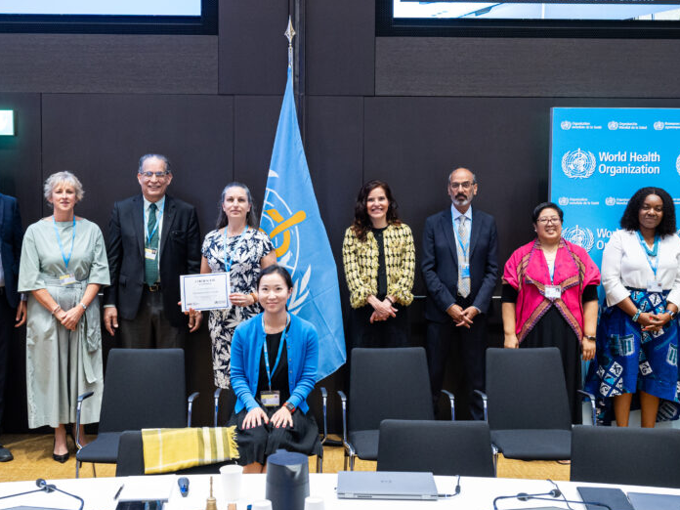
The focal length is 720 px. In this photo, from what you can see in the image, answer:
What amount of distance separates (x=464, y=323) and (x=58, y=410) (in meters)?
2.73

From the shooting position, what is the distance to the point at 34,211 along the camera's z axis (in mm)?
5117

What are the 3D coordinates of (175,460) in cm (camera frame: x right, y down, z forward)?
(-62, 77, 268)

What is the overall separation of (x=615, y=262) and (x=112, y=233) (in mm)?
3326

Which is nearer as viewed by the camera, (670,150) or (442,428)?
(442,428)

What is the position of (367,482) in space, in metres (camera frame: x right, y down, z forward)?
(0.09, 0.77, 2.44)

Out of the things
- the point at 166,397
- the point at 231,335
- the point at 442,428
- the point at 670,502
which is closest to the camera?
the point at 670,502

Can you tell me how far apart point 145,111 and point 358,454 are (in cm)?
295

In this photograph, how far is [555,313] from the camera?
4.73 m

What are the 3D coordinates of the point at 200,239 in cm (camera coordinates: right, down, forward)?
(-99, -11, 506)

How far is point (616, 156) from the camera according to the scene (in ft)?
16.6

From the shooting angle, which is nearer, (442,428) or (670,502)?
(670,502)

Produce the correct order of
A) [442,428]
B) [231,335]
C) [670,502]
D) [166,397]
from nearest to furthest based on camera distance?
[670,502] → [442,428] → [166,397] → [231,335]

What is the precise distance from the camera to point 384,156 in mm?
5238

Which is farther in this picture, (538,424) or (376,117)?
(376,117)

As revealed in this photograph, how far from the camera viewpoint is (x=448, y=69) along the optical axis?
206 inches

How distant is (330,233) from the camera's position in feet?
17.3

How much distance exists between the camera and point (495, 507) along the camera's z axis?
7.66 feet

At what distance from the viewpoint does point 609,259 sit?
15.8 feet

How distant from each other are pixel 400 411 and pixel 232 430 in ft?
4.24

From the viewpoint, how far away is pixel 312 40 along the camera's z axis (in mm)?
5156

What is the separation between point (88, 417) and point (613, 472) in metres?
3.32

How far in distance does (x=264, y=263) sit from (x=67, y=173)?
1400mm
